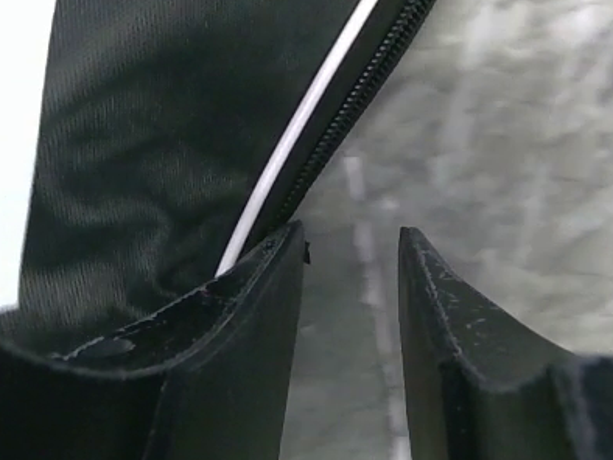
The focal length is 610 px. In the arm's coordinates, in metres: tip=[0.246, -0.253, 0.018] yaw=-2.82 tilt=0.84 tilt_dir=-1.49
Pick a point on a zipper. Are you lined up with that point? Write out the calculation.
Zipper: at (397, 39)
Going straight down, the gripper lands at: (342, 234)
Offset right in the image ≈ 0.013 m
Offset up in the image ≈ 0.049 m
Image right, in the arm's axes = (cos(yaw), sin(yaw)) = (cos(-2.82), sin(-2.82)) = (-0.949, -0.316)
Image up, in the arm's axes = (-sin(yaw), cos(yaw)) = (0.316, -0.949)
Move = offset right × image right + offset up × image up = 0.013 × (-0.949, -0.316) + 0.049 × (0.316, -0.949) = (0.003, -0.051) m
Target = tip + move = (0.246, -0.253) + (0.003, -0.051) = (0.249, -0.304) m
Distance to move = √(0.003² + (-0.051)²) = 0.051 m
Lined up (within 0.02 m)? 0.051 ≥ 0.02, so no
